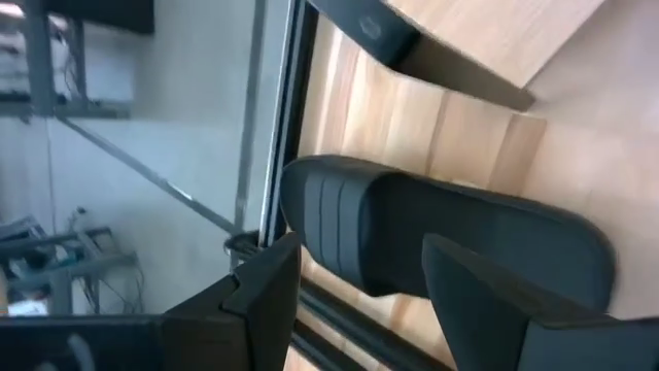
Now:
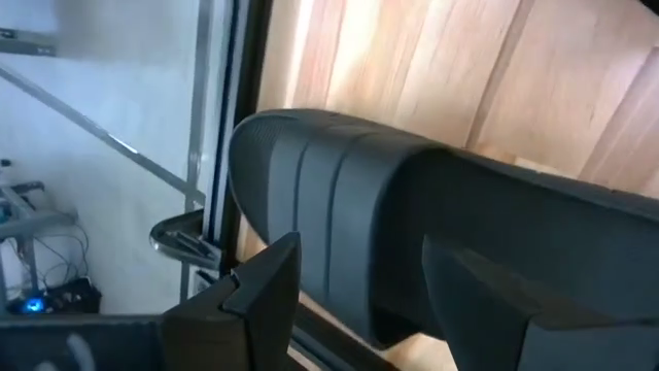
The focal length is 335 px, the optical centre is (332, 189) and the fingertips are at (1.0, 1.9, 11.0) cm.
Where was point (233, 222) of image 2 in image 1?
[281, 233]
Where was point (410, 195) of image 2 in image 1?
[387, 203]
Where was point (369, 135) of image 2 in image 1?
[360, 168]
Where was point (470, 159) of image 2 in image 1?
[419, 179]
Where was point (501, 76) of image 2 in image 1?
[440, 131]
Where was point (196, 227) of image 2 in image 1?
[256, 240]
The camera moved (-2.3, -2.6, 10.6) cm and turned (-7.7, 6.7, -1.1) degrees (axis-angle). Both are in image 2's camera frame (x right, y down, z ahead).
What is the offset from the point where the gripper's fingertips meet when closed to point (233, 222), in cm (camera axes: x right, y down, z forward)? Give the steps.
In image 1: (281, 233)
Lens distortion: small
Without the rotation = (281, 233) rotated by (7.7, -6.7, 1.1) degrees = (240, 187)
Parallax in y = 187 - 222 = -35 px
Pixels from centre = 187 - 189 = -2 px
Depth = (focal length * move down - pixels from centre * move ahead) / parallax = (335 * (-2.6) - (-2) * 10.6) / (-35) = (-871 - (-21.2)) / (-35) = -849.8 / (-35) = 24.3 cm
Right of the camera = (x - centre x) * depth / focal length = (233 - 332) * 24.3 / 335 = -7.2 cm
Down from the camera = (y - centre y) * depth / focal length = (222 - 189) * 24.3 / 335 = 2.4 cm
Offset = (right, down, depth) - fingertips = (-7.2, 2.4, 24.3) - (1.0, 1.9, 11.0) = (-8.2, 0.5, 13.3) cm
Would closing now pinch that exact spot? no
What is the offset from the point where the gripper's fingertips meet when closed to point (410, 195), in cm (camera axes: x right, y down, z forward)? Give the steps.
In image 1: (387, 203)
Lens distortion: small
Without the rotation = (387, 203) rotated by (7.7, -6.7, 1.1) degrees = (348, 159)
Parallax in x = 348 - 410 = -62 px
Pixels from centre = 348 - 332 = 16 px
Depth = (focal length * move right - pixels from centre * move ahead) / parallax = (335 * (-2.3) - 16 * 10.6) / (-62) = (-770.5 - 169.6) / (-62) = -940.1 / (-62) = 15.2 cm
Right of the camera = (x - centre x) * depth / focal length = (410 - 332) * 15.2 / 335 = 3.5 cm
Down from the camera = (y - centre y) * depth / focal length = (195 - 189) * 15.2 / 335 = 0.3 cm
Offset = (right, down, depth) - fingertips = (3.5, 0.3, 15.2) - (1.0, 1.9, 11.0) = (2.5, -1.6, 4.2) cm
Would closing now pinch that exact spot? no
